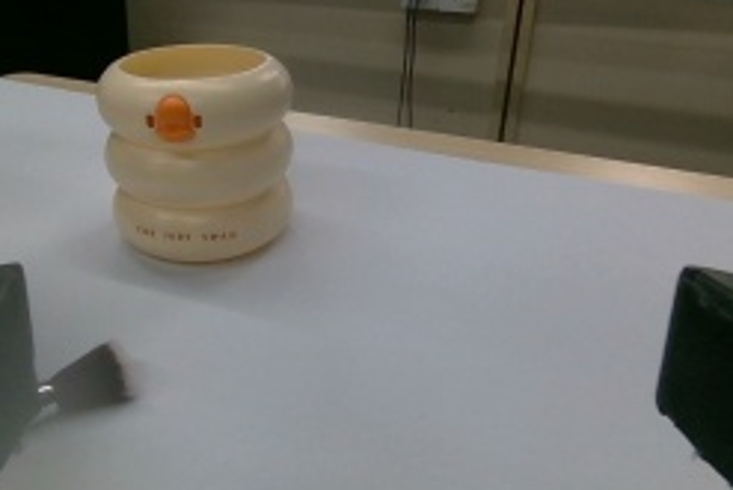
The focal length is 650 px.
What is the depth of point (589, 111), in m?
1.50
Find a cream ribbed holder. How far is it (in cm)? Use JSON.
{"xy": [194, 102], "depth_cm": 30.2}
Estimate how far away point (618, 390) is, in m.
0.26
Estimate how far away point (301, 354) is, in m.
0.28
